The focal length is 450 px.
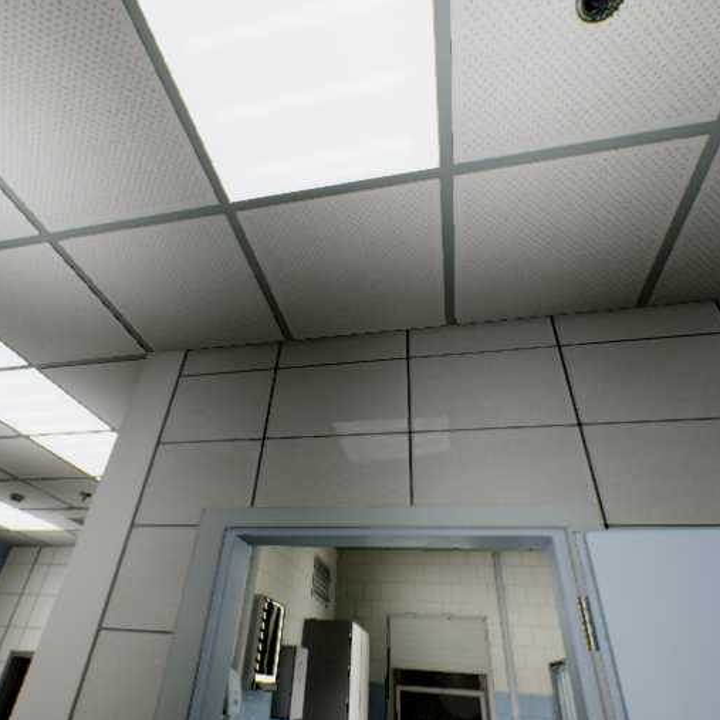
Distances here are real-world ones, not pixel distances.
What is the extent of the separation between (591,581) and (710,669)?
41cm

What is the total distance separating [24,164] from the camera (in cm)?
199

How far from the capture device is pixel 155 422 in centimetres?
269

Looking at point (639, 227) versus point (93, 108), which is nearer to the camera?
point (93, 108)

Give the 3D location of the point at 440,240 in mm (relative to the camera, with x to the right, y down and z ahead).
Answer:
(385, -573, 2265)

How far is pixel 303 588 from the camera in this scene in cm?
516

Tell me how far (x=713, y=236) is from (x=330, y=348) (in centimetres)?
197

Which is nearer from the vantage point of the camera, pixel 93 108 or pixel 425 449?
pixel 93 108

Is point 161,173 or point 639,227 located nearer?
point 161,173

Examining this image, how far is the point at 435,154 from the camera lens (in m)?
1.93

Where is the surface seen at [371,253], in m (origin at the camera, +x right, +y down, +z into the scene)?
(0.05, -0.53, 2.34)

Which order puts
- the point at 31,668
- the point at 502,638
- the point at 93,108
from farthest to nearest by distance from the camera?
1. the point at 502,638
2. the point at 31,668
3. the point at 93,108

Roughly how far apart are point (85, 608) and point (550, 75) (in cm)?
299

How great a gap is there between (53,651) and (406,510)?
1.77 m

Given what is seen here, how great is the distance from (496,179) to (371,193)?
53 centimetres

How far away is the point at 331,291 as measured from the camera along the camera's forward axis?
256 centimetres

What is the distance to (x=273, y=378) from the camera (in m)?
2.76

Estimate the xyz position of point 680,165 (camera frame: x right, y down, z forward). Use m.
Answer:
(1.29, -0.78, 1.95)

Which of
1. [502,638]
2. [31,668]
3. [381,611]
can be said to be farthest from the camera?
[381,611]

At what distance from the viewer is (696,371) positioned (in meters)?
2.32

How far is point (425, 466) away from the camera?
2.25 m

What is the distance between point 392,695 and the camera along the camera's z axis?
571 centimetres

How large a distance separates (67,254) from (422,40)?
203cm
